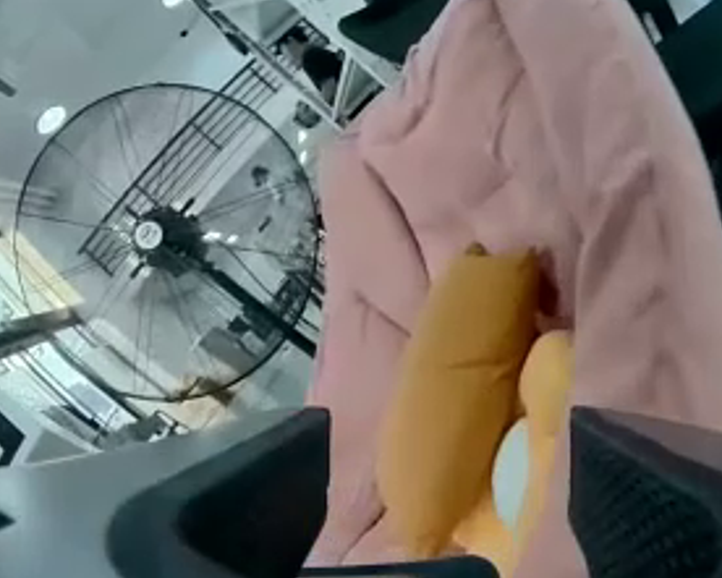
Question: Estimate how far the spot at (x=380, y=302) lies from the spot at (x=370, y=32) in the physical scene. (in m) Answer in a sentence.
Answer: The actual distance between the spot at (x=370, y=32) and the spot at (x=380, y=302) is close to 0.493 m.

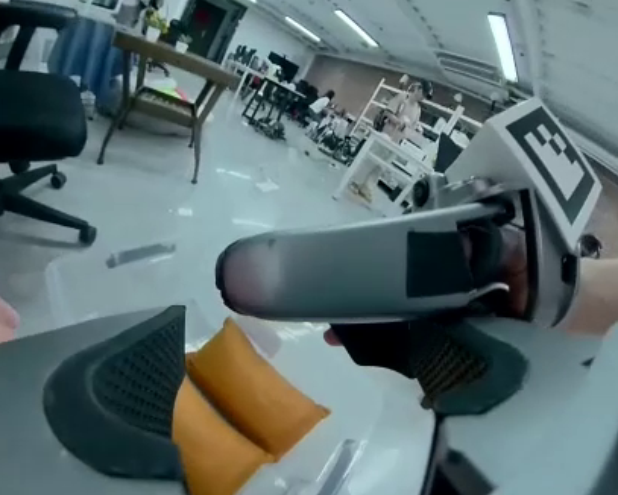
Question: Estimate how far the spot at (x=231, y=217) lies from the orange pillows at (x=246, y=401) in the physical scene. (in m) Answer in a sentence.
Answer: The actual distance between the orange pillows at (x=246, y=401) and the spot at (x=231, y=217) is close to 0.915 m.

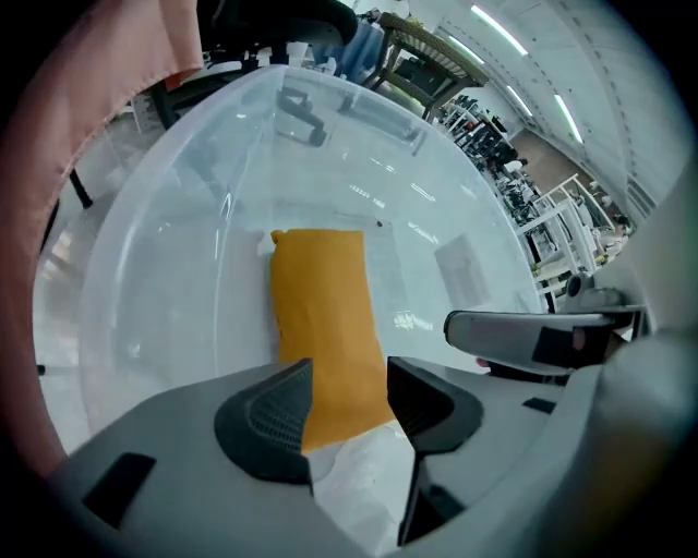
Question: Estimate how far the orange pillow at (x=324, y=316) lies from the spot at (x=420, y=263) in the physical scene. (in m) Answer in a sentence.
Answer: The actual distance between the spot at (x=420, y=263) and the orange pillow at (x=324, y=316) is close to 0.413 m.

